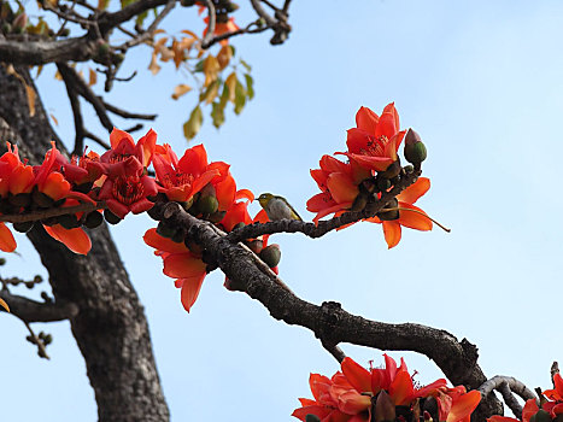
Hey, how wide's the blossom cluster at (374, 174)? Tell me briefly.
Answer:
Side to side, the width of the blossom cluster at (374, 174) is about 0.19 m.
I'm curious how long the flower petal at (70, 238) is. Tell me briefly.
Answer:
The true length of the flower petal at (70, 238), not its pixel size, is 0.09 m.
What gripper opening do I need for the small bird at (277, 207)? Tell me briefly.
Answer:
The small bird at (277, 207) is approximately 0.04 m in width.
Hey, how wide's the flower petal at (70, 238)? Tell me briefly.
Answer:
The true width of the flower petal at (70, 238) is 0.03 m.
